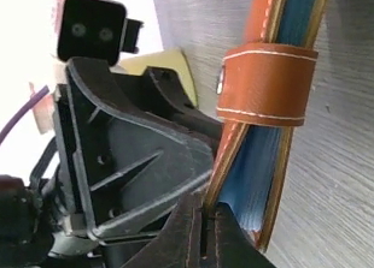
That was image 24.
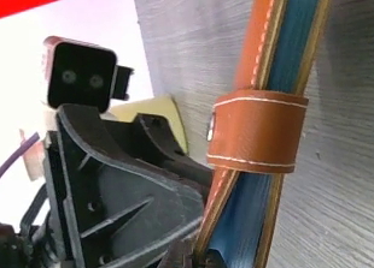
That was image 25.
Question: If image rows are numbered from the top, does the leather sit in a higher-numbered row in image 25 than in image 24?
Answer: yes

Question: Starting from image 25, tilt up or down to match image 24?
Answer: down

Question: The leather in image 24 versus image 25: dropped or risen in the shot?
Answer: risen

